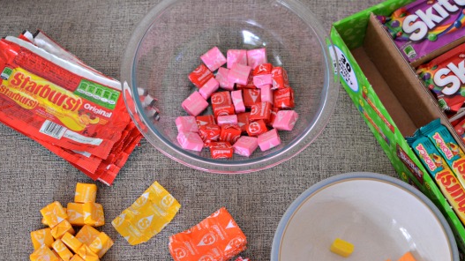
Q: From where this photo was taken, how far away is the white ceramic bowl at column 375, row 242?
A: Its depth is about 0.821m.
Q: Estimate depth: the pile of pink candy.
A: Estimated at 0.843m.
Q: How much distance separates the camera from point column 222, row 92?
A: I'd estimate 0.850m.
Q: Quick one: depth of point column 142, row 248?
A: Somewhere near 0.822m.
Q: What is the distance between the camera and point column 247, row 123?
A: The depth is 0.843m.
